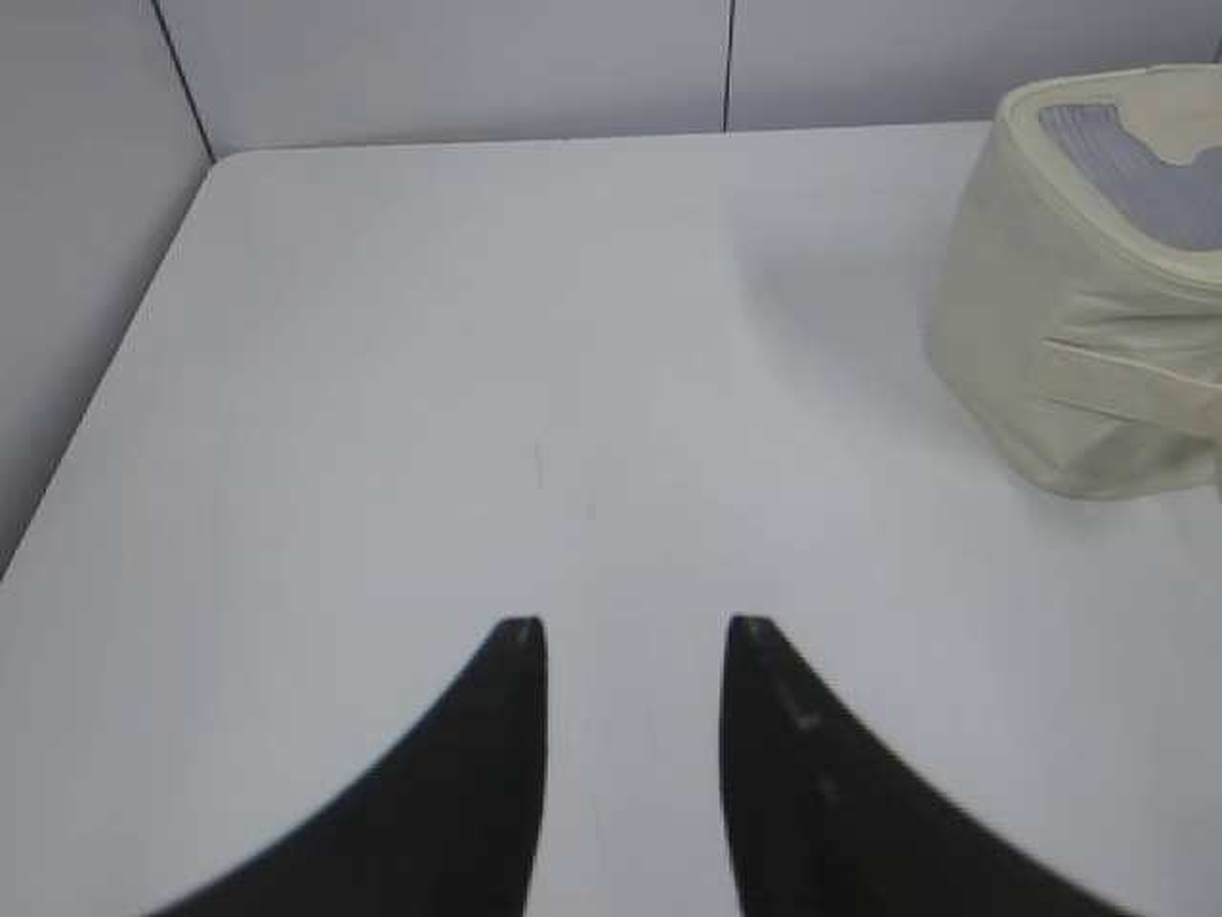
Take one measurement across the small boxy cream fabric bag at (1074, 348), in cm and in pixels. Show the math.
Actual span ≈ 19.4 cm
Endpoints: (1074, 79), (1074, 495)
Apparent span = 495 - 79 = 416 px
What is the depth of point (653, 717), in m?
0.384
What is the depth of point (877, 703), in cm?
38.5
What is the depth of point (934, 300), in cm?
51.2
